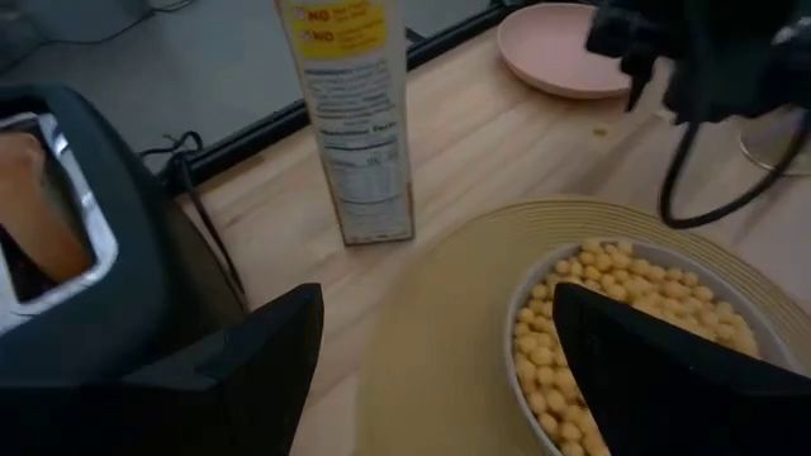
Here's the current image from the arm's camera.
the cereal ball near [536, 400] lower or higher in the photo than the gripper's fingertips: lower
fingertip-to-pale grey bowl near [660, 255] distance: 24.3 centimetres
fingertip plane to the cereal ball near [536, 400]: 8.9 centimetres
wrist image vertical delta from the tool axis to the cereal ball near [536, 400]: down 11.4 centimetres
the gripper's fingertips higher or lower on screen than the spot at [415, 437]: higher
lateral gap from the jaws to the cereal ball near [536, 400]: right 6.2 centimetres
